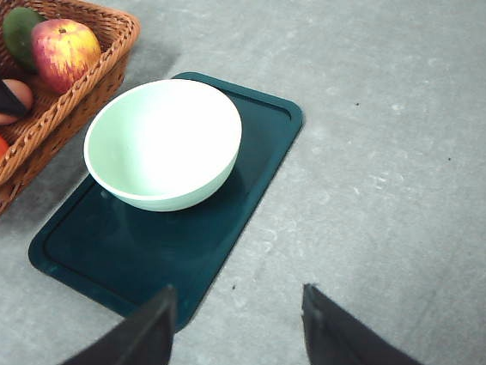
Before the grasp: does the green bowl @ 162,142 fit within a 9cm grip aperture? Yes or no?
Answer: no
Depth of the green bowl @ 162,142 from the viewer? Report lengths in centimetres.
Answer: 38.1
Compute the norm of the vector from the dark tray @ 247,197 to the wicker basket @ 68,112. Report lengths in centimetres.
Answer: 18.4
